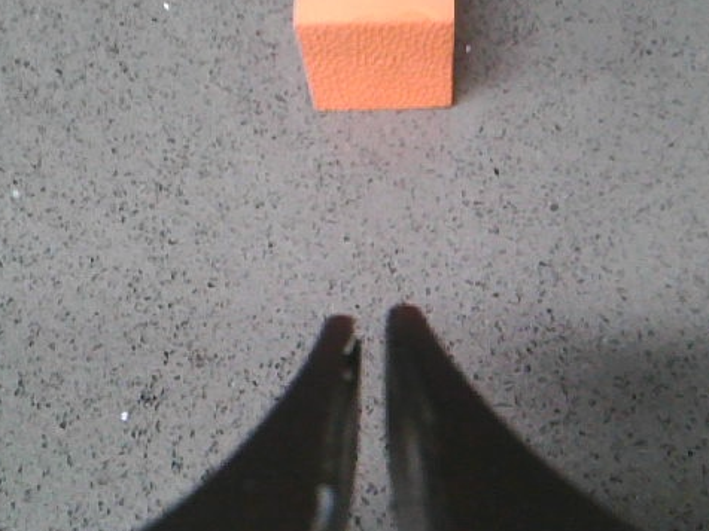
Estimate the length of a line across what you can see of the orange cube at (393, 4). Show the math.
Actual span: about 5.8 cm
Endpoints: (295, 4), (453, 4)
Apparent span = 453 - 295 = 158 px
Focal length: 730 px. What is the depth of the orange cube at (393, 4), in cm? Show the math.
Distance = focal length * actual span / apparent span = 730 * 5.8 / 158 = 26.8 cm
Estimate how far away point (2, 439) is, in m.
0.264
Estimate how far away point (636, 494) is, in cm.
24.0
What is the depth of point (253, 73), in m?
0.333
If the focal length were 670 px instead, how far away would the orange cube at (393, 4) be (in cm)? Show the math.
Distance = focal length * actual span / apparent span = 670 * 5.8 / 158 = 24.6 cm
